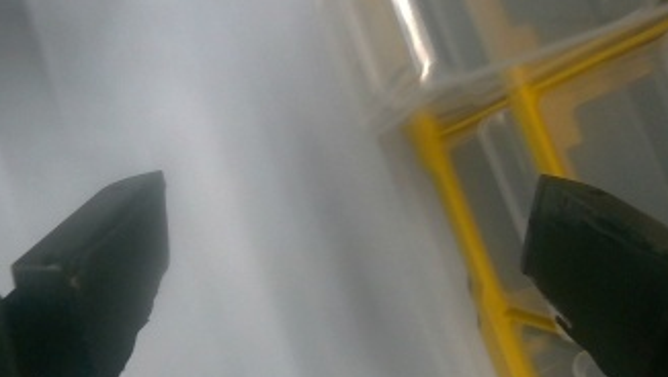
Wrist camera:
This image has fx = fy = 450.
lens-to-surface at (410, 281) distance ... 0.306m
camera range to the surface at (13, 33) ... 0.267m
the surface at (9, 205) depth from viewpoint ... 0.257m
sensor-to-surface at (248, 263) distance ... 0.285m
the surface at (341, 365) camera distance ... 0.291m
the surface at (19, 230) distance from viewpoint ... 0.258m
the surface at (222, 226) camera range ... 0.284m
